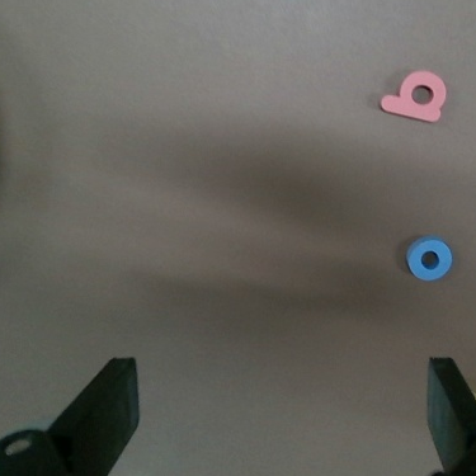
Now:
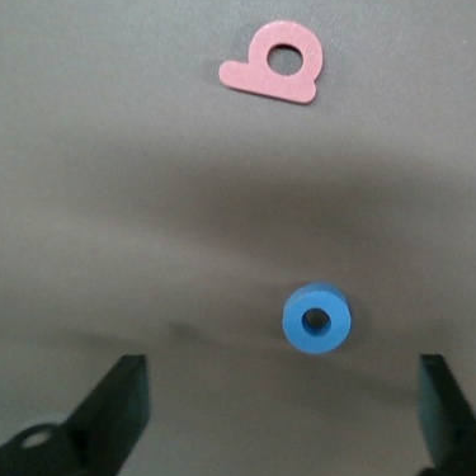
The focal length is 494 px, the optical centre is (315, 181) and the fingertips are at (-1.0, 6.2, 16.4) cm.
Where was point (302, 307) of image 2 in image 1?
[421, 250]
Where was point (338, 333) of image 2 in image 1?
[443, 267]
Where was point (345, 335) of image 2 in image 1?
[447, 269]
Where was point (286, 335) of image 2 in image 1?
[410, 268]
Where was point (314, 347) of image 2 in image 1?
[427, 276]
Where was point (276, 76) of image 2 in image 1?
[416, 105]
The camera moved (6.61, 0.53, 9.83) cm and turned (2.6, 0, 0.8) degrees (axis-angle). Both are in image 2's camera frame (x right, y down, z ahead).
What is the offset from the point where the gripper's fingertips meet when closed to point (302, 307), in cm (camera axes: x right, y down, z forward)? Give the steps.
Same point in image 1: (421, 250)
Lens distortion: small
Corrected for the turn = (421, 250) rotated by (-2.6, 0, -0.8) degrees = (423, 272)
Parallax in x = 423 - 302 = 121 px
Pixels from centre = 423 - 315 = 108 px
Depth = (focal length × move right - pixels from centre × move ahead) / parallax = (494 × 6.61 - 108 × 9.83) / 121 = (3265.34 - 1061.64) / 121 = 2203.7 / 121 = 18.2 cm
Right of the camera = (x - centre x) × depth / focal length = (302 - 315) × 18.2 / 494 = -0.5 cm
Down from the camera = (y - centre y) × depth / focal length = (307 - 181) × 18.2 / 494 = 4.6 cm
From the fingertips = (right, down, depth) - fingertips = (-0.5, 4.6, 18.2) - (-1.0, 6.2, 16.4) = (0.5, -1.6, 1.8) cm
Is that point where the fingertips would close? no
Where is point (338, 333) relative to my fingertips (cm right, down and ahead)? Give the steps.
Same point in image 1: (443, 267)
Lens distortion: small
Corrected for the turn = (443, 267) rotated by (-2.6, 0, -0.8) degrees = (445, 288)
Parallax in x = 445 - 338 = 107 px
Pixels from centre = 445 - 315 = 130 px
Depth = (focal length × move right - pixels from centre × move ahead) / parallax = (494 × 6.61 - 130 × 9.83) / 107 = (3265.34 - 1277.9) / 107 = 1987.44 / 107 = 18.6 cm
Right of the camera = (x - centre x) × depth / focal length = (338 - 315) × 18.6 / 494 = 0.9 cm
Down from the camera = (y - centre y) × depth / focal length = (333 - 181) × 18.6 / 494 = 5.7 cm
From the fingertips = (right, down, depth) - fingertips = (0.9, 5.7, 18.6) - (-1.0, 6.2, 16.4) = (1.9, -0.5, 2.2) cm
Is that point where the fingertips would close? no
